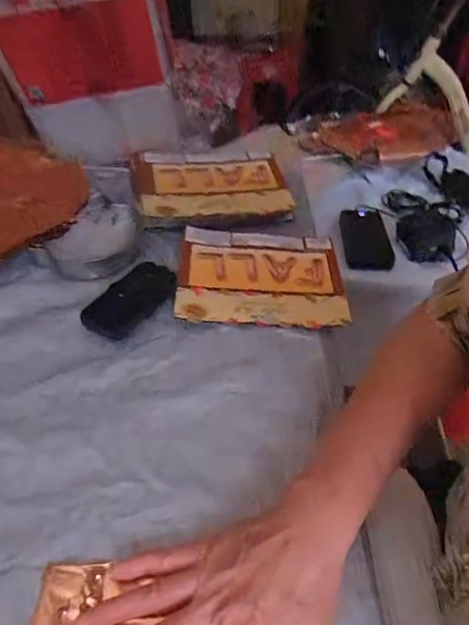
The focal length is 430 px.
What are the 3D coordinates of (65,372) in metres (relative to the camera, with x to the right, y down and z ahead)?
(-0.162, 0.059, 0.419)

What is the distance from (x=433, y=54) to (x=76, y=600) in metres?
1.60

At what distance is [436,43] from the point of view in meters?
1.32

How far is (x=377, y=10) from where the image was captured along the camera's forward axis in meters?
1.16

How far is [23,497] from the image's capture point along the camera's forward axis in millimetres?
333

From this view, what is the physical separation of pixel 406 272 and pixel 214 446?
477mm

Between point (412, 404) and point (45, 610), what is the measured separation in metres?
0.30

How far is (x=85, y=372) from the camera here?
42.1cm

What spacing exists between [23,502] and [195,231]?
1.185ft

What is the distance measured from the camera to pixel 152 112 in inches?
44.21

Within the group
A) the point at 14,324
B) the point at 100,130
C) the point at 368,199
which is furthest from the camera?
the point at 100,130

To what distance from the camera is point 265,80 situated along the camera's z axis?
1.56 m

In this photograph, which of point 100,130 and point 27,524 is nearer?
point 27,524

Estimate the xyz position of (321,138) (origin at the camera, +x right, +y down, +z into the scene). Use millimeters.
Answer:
(189, -373, 956)

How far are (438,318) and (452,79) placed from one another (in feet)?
4.63

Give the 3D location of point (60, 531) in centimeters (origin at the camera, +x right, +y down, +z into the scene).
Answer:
(-13.0, 16.3, 31.4)

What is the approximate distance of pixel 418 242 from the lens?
0.74 meters

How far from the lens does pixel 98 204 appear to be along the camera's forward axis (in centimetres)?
55.5

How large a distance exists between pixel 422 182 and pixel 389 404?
716 mm

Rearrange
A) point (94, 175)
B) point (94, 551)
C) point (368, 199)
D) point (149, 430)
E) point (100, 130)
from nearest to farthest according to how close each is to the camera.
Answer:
point (94, 551)
point (149, 430)
point (94, 175)
point (368, 199)
point (100, 130)

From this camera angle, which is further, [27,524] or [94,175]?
[94,175]

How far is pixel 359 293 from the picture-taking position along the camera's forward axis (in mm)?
672

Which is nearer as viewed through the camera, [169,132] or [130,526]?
[130,526]
